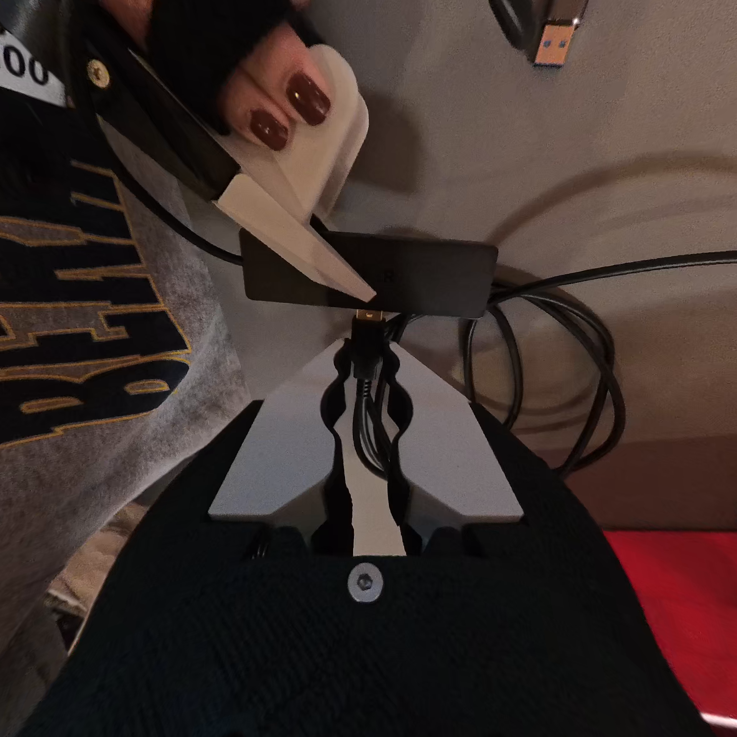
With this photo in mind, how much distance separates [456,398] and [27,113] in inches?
7.92

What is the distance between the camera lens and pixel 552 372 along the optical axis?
0.19m

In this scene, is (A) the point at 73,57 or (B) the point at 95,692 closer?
(B) the point at 95,692

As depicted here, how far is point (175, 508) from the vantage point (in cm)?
6.5

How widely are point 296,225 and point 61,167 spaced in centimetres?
14.6

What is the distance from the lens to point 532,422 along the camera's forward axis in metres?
0.20

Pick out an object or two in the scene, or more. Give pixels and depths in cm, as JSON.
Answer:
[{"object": "black usb plug", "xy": [367, 343], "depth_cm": 15.0}, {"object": "pale tabletop", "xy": [558, 139], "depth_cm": 14.8}]

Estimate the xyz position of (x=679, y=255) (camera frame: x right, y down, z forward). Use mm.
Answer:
(151, -55, 150)

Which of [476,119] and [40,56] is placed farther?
[476,119]

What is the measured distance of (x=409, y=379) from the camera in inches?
4.12

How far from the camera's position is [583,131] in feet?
0.47

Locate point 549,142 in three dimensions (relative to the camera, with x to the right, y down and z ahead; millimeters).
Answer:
(88, -109, 149)

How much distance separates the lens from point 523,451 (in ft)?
0.26

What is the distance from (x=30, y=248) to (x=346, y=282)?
0.19 m

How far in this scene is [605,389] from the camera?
0.587 ft

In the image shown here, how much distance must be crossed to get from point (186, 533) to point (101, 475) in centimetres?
24.3

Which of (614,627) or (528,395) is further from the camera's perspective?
(528,395)

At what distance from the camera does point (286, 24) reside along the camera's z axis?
0.289 feet
